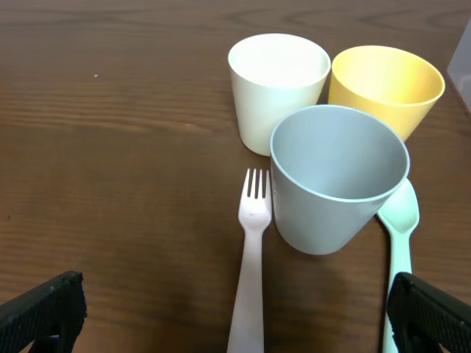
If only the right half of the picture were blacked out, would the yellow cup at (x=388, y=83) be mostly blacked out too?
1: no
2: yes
2
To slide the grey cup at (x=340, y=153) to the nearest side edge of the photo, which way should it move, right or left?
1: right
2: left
1
